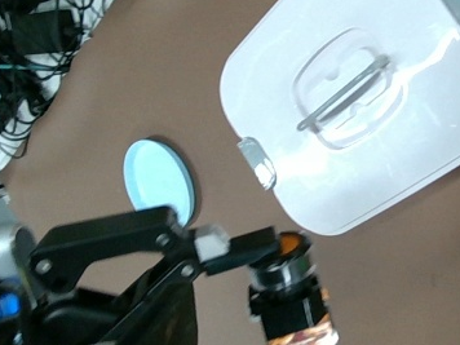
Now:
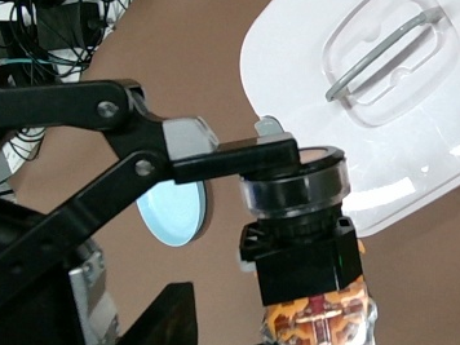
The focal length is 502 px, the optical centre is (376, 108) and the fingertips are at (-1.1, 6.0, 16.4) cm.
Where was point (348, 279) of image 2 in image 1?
[318, 319]
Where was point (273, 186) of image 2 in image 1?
[268, 272]
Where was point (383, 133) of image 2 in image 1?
[346, 155]
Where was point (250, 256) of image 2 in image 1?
[256, 312]
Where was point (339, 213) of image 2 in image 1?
[310, 279]
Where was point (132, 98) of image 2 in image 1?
[173, 224]
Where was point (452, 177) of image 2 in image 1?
[403, 190]
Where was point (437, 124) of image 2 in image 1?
[389, 149]
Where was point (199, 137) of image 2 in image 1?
[219, 245]
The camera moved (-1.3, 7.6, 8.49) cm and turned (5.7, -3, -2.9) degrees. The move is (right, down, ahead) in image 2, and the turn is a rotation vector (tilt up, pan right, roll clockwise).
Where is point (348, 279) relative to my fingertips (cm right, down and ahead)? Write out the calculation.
Match in image 1: (318, 319)
Lens distortion: small
Without the rotation = (318, 319) rotated by (-5.7, 3, 2.9) degrees = (330, 376)
Shift in y = 376 - 279 = 97 px
Pixels from centre = 376 - 108 = 268 px
Depth = (focal length · move down - pixels from centre · move ahead) / shift = (502 · 7.6 - 268 · 8.49) / 97 = (3815.2 - 2275.32) / 97 = 1539.88 / 97 = 15.9 cm
Right of the camera = (x - centre x) · depth / focal length = (348 - 376) · 15.9 / 502 = -0.9 cm
Down from the camera = (y - centre y) · depth / focal length = (279 - 108) · 15.9 / 502 = 5.4 cm
From the fingertips = (right, down, depth) - fingertips = (-0.9, 5.4, 15.9) - (-1.1, 6.0, 16.4) = (0.2, -0.6, -0.5) cm
Would closing now pinch that exact spot? yes
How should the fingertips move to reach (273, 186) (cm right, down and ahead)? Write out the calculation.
Match in image 1: (268, 272)
Lens distortion: small
Without the rotation = (268, 272) rotated by (-5.7, 3, 2.9) degrees = (282, 322)
Shift in y = 322 - 186 = 136 px
Pixels from centre = 322 - 108 = 214 px
Depth = (focal length · move down - pixels from centre · move ahead) / shift = (502 · 7.6 - 214 · 8.49) / 136 = (3815.2 - 1816.86) / 136 = 1998.34 / 136 = 14.7 cm
Right of the camera = (x - centre x) · depth / focal length = (273 - 376) · 14.7 / 502 = -3.0 cm
Down from the camera = (y - centre y) · depth / focal length = (186 - 108) · 14.7 / 502 = 2.3 cm
From the fingertips = (right, down, depth) - fingertips = (-3.0, 2.3, 14.7) - (-1.1, 6.0, 16.4) = (-1.9, -3.7, -1.7) cm
Would closing now pinch that exact spot? no
